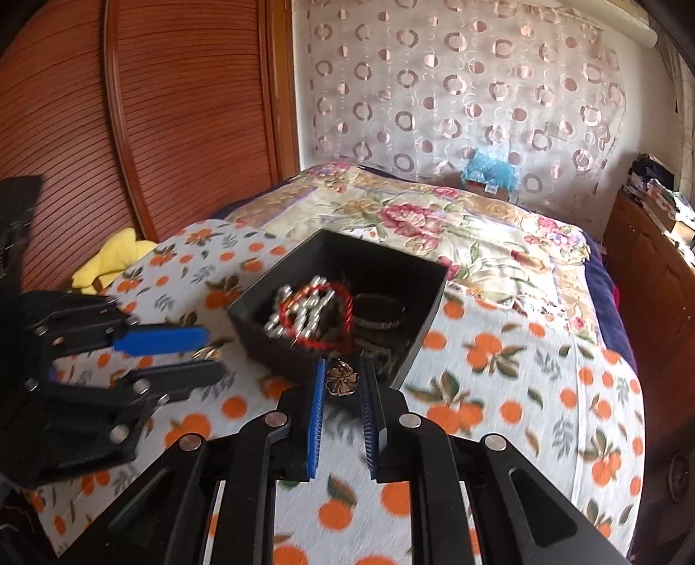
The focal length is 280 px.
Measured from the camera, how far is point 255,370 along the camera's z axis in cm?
21.2

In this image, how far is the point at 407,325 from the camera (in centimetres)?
22.9

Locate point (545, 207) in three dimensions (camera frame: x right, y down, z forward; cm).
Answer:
(136.2, -53.8, 152.1)

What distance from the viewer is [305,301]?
0.219m

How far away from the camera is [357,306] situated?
0.835 feet

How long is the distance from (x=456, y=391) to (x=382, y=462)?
152 mm

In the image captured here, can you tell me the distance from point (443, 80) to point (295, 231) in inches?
58.77

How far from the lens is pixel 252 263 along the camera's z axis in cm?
32.5

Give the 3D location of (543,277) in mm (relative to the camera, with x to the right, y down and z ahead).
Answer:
(634, -24, 742)

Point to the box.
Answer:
[425, 319]

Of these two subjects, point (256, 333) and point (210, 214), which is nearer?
point (256, 333)

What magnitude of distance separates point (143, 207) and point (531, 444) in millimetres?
1045

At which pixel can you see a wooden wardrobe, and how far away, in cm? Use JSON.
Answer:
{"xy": [140, 128], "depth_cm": 58.9}

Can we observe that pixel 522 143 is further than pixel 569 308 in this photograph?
Yes

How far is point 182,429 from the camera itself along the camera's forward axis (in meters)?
0.166

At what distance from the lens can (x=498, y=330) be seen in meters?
0.236

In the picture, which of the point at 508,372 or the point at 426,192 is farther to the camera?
the point at 426,192

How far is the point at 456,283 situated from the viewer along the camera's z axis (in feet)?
2.338

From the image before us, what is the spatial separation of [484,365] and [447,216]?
3.091 feet
